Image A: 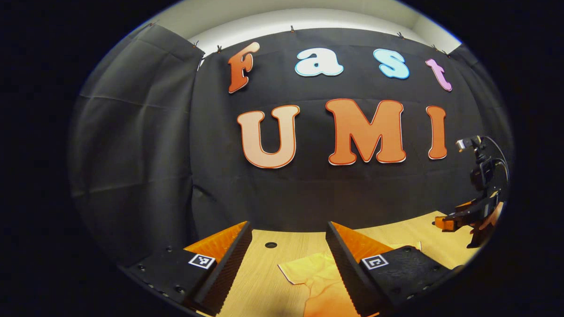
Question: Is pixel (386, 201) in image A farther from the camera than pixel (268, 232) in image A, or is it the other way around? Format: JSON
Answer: {"estimate": "pixel (268, 232) in image A"}

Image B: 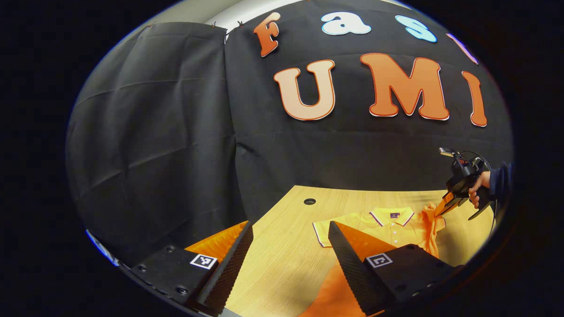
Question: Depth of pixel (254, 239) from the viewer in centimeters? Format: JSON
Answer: {"estimate_cm": 40.1}

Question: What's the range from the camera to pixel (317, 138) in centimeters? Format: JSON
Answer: {"estimate_cm": 66.7}

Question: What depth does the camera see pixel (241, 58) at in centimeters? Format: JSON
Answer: {"estimate_cm": 68.4}

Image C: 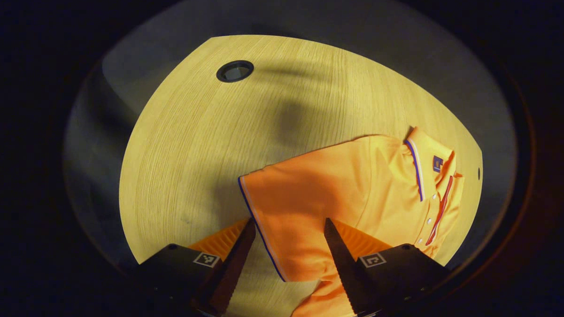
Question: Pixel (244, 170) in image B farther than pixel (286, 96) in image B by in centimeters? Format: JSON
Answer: {"estimate_cm": 14.5}

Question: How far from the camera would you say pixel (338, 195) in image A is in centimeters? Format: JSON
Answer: {"estimate_cm": 62.2}

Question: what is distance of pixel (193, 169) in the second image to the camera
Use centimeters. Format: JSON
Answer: {"estimate_cm": 62.4}

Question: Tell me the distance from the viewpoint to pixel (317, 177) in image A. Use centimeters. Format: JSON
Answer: {"estimate_cm": 63.6}

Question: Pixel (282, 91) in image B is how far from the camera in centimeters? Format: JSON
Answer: {"estimate_cm": 66.1}

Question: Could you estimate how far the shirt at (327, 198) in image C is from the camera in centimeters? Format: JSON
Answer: {"estimate_cm": 15.1}

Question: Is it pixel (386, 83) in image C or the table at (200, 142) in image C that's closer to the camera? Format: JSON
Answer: {"estimate": "table at (200, 142) in image C"}

